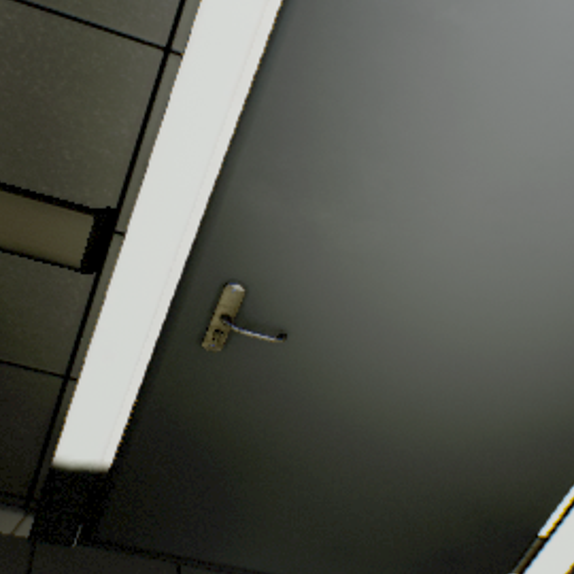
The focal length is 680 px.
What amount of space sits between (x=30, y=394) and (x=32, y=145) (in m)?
0.76

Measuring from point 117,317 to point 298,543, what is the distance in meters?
1.08

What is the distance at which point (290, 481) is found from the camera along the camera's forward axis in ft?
7.43

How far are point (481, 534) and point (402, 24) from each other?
1.76 meters

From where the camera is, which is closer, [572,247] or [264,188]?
[264,188]

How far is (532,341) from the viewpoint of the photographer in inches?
85.5

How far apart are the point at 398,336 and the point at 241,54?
95 centimetres

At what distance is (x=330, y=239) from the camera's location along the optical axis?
6.16 feet

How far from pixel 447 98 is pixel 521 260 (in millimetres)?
537

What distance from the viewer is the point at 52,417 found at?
1994 millimetres

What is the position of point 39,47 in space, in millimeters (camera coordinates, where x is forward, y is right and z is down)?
(1502, -588, -566)

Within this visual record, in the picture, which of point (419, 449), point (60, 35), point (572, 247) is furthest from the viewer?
point (419, 449)

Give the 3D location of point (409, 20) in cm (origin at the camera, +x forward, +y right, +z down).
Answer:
(164, 27, -63)

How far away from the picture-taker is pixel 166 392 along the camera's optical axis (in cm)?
201

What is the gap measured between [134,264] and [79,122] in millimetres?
405

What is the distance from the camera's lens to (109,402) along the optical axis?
6.49 ft

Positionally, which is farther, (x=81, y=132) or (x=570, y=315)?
(x=570, y=315)

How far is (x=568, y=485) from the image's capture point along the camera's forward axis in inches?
98.1

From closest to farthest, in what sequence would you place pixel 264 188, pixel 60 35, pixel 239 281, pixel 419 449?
pixel 60 35 < pixel 264 188 < pixel 239 281 < pixel 419 449

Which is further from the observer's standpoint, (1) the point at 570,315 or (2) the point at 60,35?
(1) the point at 570,315

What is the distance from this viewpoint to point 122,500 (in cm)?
218

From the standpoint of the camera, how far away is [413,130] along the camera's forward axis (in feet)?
5.84

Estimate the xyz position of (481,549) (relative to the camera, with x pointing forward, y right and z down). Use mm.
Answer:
(2571, 644, 906)
